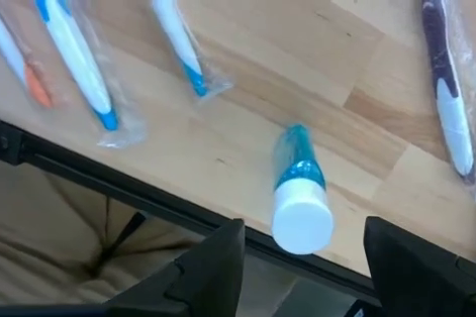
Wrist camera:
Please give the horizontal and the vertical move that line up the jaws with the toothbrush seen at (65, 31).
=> left by 121mm, up by 68mm
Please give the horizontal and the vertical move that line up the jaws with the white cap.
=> left by 3mm, up by 5mm
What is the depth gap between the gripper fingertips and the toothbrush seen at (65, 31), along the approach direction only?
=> 86mm
